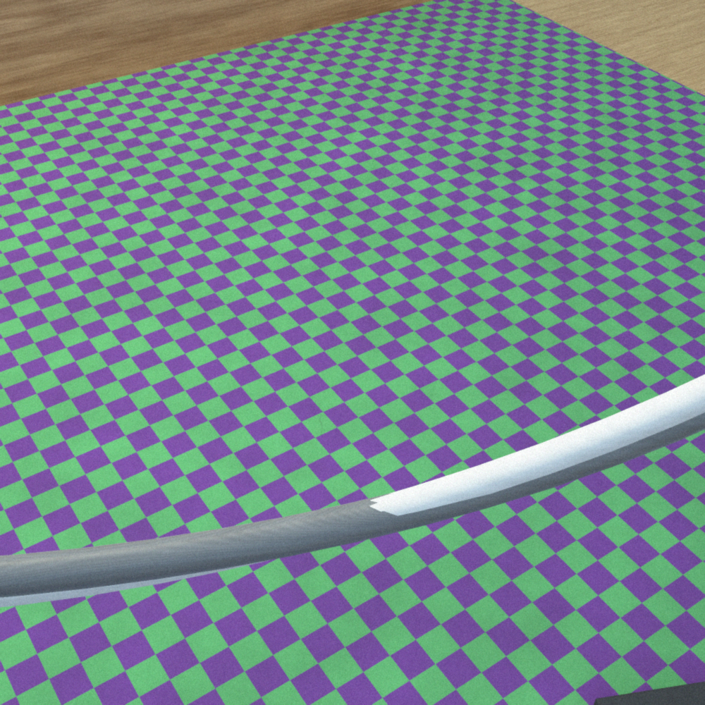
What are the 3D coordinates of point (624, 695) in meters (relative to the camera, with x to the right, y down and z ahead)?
(0.142, 0.179, 0.485)

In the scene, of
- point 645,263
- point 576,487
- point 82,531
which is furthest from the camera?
point 645,263

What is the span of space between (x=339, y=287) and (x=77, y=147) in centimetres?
34.1

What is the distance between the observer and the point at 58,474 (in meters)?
0.60

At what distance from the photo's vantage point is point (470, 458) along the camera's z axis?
625mm

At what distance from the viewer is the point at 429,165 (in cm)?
91.2

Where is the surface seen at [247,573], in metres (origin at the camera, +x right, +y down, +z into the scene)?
(-0.063, 0.131, 0.552)

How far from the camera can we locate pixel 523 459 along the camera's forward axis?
29.0cm

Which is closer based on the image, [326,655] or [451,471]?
[326,655]

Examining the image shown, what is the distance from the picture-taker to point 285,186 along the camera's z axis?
87.6cm

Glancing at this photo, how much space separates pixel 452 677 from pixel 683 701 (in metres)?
0.12

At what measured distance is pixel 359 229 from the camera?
2.709ft

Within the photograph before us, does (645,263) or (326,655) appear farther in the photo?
(645,263)

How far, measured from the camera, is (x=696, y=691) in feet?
1.60

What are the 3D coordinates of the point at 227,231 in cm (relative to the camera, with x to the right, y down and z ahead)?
(-11.0, -10.6, 81.8)

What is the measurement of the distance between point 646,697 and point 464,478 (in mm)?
265

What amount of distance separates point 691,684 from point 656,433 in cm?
26.8

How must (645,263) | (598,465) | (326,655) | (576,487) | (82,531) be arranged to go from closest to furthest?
(598,465) → (326,655) → (82,531) → (576,487) → (645,263)

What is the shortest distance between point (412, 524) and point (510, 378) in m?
0.41

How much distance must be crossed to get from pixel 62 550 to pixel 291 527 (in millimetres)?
71

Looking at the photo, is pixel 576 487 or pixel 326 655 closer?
pixel 326 655

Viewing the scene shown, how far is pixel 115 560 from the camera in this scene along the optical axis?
0.28 m

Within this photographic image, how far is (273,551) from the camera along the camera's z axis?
0.954 ft
